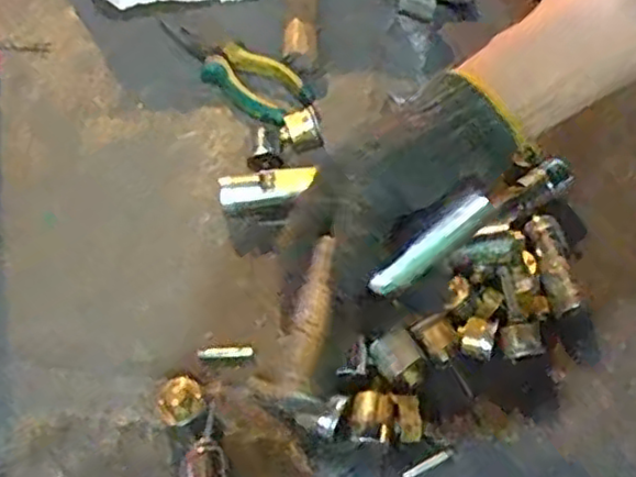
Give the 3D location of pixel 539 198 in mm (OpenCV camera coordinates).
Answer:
(171, -31, 543)

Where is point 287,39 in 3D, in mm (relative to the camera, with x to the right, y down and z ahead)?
(-23, -172, 649)

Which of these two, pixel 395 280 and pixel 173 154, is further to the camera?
pixel 173 154

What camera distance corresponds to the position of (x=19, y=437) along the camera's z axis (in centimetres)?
49.4

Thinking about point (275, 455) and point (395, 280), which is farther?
point (275, 455)

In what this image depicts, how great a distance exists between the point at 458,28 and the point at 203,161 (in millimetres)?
276

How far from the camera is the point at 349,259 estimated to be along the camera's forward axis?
0.398 meters

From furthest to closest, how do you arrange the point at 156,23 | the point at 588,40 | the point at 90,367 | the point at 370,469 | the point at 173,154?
the point at 156,23
the point at 173,154
the point at 90,367
the point at 370,469
the point at 588,40

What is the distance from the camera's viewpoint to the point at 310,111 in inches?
23.35

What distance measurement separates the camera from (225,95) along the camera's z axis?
628 mm

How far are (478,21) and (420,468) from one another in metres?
0.438

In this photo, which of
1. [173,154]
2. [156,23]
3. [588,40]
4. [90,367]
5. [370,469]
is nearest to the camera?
[588,40]

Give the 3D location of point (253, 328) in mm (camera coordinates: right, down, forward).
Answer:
(-41, 62, 514)

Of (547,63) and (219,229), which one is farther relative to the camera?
(219,229)

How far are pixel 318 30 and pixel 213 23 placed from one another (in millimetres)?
95

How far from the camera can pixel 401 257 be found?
15.31 inches

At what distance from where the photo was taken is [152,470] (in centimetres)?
47.4

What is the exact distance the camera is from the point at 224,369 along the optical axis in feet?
1.645

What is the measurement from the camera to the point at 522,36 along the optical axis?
1.244 ft

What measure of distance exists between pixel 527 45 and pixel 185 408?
0.967ft

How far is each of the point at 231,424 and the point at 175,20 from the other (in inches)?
14.68

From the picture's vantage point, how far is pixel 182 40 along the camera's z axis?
661mm

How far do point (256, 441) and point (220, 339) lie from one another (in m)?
0.078
